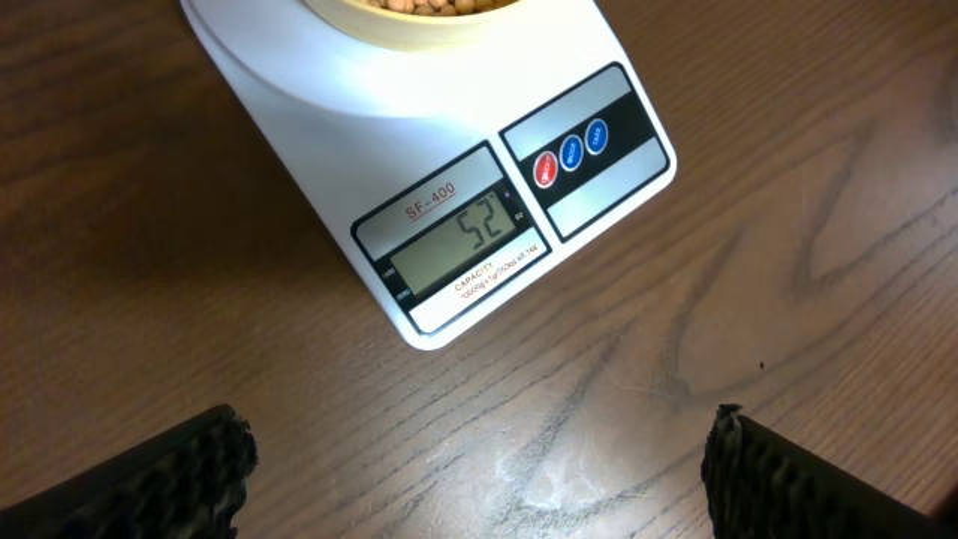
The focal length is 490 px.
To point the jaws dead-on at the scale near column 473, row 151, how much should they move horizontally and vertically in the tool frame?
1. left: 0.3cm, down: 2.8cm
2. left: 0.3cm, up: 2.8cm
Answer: 2
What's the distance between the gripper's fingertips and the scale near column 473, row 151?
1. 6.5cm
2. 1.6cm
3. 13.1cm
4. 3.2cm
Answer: 3
